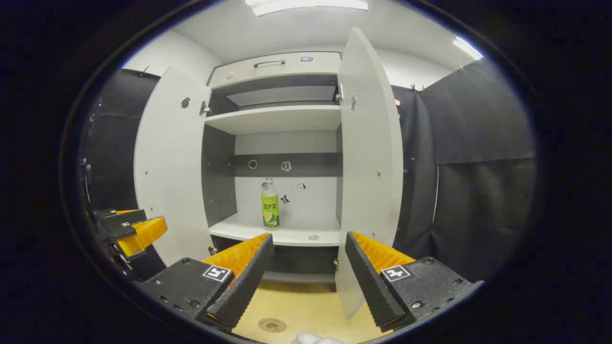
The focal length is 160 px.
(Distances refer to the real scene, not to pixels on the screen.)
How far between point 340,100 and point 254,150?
0.459 meters

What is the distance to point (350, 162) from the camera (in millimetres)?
357

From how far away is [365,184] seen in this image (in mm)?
259

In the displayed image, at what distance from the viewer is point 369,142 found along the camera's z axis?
0.228m

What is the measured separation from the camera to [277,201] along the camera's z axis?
1.808 feet

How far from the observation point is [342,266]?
398mm

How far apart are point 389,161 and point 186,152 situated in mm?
516

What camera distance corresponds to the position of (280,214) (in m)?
0.687

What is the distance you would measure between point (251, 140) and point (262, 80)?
333 mm

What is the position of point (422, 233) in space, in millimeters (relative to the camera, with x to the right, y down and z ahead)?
(898, 512, 842)

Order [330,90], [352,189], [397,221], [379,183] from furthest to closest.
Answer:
[330,90]
[352,189]
[379,183]
[397,221]

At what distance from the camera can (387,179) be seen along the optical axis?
0.172 m

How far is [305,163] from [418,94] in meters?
1.138

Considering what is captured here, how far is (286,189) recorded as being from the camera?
2.231 feet

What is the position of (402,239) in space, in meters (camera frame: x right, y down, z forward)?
(0.729, 0.545, 0.890)

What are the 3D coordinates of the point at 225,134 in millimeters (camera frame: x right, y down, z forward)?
(-360, -205, 591)

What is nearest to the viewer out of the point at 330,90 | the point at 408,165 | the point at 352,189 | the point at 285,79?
the point at 352,189

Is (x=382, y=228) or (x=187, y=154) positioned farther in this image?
(x=187, y=154)

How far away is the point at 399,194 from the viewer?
0.157 metres

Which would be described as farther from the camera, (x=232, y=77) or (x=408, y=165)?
(x=408, y=165)

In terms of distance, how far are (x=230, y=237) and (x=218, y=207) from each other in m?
0.172

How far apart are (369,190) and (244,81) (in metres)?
0.564

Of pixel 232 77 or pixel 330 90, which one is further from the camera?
pixel 330 90
